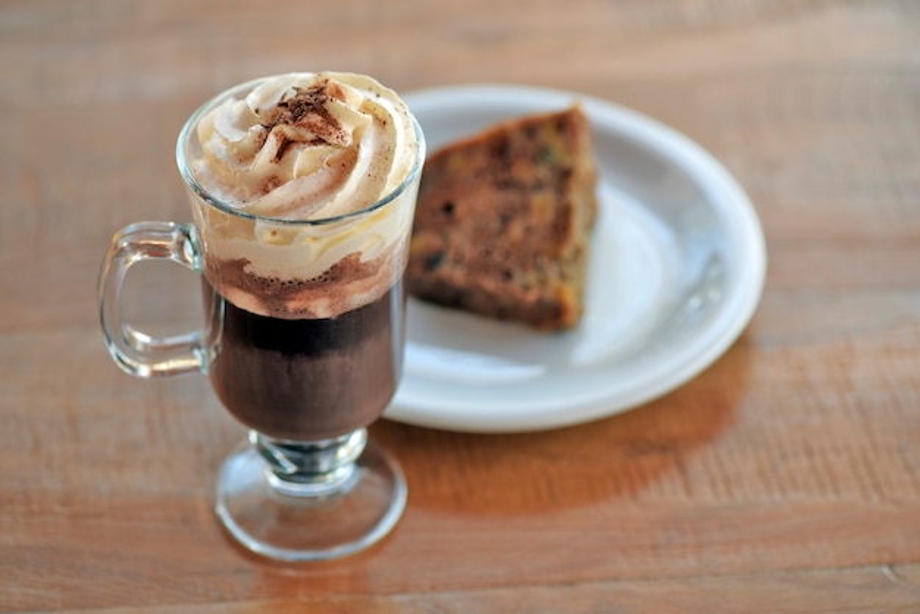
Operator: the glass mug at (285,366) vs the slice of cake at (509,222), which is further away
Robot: The more distant is the slice of cake.
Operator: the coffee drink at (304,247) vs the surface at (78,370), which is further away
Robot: The more distant is the surface at (78,370).
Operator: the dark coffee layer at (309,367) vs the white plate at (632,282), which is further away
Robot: The more distant is the white plate.
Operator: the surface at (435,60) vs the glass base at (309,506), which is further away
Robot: The more distant is the surface at (435,60).
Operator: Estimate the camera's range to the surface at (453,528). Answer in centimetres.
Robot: Roughly 62.9 cm from the viewpoint.
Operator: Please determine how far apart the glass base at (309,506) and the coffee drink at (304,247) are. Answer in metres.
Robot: Somewhere around 0.125 m.
